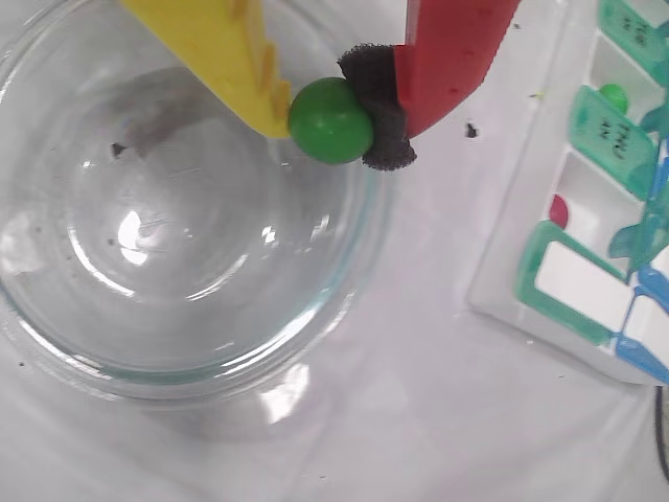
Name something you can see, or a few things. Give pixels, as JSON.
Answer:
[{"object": "ball", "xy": [331, 118]}, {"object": "dish", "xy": [64, 313]}]

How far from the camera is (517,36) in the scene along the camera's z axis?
161 millimetres
